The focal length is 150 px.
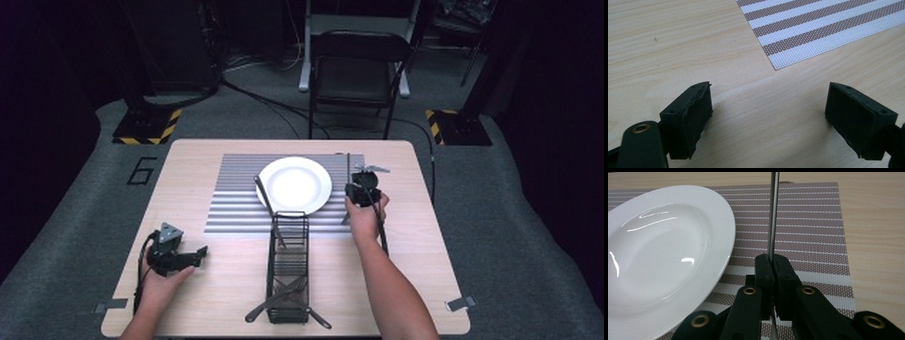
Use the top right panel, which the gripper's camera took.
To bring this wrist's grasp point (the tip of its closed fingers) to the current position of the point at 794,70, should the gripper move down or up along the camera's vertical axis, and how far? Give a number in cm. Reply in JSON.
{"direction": "up", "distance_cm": 1.8}

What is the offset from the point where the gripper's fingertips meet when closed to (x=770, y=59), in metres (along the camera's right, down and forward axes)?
(0.002, -0.027, 0.011)

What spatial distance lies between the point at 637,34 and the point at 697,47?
0.198 feet

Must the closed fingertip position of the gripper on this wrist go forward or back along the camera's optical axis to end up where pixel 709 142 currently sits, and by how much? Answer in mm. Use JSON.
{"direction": "back", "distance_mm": 18}

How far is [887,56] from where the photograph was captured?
0.418ft

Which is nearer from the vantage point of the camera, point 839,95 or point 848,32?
point 839,95

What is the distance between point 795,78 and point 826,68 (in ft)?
0.09

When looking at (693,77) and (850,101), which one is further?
(693,77)

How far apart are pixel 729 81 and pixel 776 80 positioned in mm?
36

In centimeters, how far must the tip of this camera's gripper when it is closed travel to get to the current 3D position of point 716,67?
4.8

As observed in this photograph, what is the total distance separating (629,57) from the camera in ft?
0.41

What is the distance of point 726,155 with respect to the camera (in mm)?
92

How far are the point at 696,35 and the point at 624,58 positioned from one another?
0.199 ft

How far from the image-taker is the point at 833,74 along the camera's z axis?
11.9cm

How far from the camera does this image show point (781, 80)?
116 millimetres

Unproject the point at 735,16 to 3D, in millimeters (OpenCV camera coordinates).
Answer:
(-21, -66, 149)

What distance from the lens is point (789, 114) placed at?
0.340 feet

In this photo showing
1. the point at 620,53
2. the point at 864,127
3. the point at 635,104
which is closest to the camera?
the point at 864,127

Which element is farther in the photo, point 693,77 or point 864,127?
point 693,77

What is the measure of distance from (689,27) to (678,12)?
2.7 centimetres

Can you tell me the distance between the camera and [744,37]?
136 millimetres

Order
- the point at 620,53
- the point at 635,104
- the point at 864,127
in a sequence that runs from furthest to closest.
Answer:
the point at 620,53 > the point at 635,104 > the point at 864,127

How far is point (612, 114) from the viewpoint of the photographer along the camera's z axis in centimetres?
10.3

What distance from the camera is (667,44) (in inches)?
5.18

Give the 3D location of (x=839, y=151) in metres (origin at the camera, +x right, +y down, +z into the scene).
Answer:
(0.051, 0.041, 0.093)

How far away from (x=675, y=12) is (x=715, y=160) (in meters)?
0.14

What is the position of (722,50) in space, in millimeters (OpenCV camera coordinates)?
(-29, -28, 129)
